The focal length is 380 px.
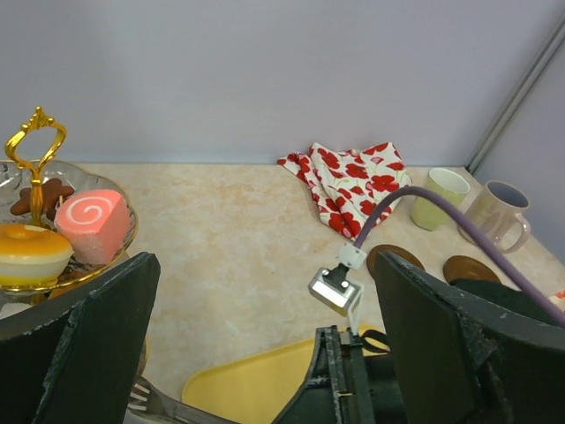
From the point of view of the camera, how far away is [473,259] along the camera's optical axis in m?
0.764

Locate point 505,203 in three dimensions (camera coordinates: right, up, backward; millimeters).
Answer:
(421, 16, -736)

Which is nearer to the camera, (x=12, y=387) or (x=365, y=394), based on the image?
(x=12, y=387)

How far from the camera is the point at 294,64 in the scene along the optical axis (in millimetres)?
756

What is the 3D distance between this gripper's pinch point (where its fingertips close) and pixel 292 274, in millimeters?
501

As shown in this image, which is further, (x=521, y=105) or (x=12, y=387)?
(x=521, y=105)

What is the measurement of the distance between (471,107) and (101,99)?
2.815 ft

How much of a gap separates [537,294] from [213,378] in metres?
0.373

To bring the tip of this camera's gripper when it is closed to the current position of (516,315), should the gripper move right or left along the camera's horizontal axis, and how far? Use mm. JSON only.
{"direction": "right", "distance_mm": 60}

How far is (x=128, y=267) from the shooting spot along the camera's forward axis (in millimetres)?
118

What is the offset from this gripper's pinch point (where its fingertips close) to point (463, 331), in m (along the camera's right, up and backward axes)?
(0.048, -0.008, 0.062)

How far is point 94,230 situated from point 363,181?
0.669 metres

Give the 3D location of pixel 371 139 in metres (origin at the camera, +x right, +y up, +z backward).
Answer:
(0.216, 0.178, -0.945)

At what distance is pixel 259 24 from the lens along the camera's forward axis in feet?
2.242

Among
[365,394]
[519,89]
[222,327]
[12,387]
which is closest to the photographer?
[12,387]

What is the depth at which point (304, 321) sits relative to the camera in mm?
578

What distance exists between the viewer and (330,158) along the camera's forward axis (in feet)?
2.936

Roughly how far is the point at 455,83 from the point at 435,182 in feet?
1.009

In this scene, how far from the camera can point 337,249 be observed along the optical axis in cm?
71.2

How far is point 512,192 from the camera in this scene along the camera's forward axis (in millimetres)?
785

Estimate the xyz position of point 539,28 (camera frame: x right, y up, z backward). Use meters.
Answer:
(0.569, 0.406, -0.863)

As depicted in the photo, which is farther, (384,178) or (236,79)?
(384,178)

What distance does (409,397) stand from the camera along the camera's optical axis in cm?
11.7

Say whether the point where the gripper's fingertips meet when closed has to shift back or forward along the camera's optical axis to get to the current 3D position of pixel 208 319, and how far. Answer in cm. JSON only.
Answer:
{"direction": "forward", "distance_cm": 39.3}

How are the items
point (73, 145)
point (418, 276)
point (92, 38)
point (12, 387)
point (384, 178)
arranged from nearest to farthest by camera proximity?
1. point (12, 387)
2. point (418, 276)
3. point (92, 38)
4. point (73, 145)
5. point (384, 178)

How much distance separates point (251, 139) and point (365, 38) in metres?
0.309

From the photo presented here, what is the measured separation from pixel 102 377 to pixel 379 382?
0.246 metres
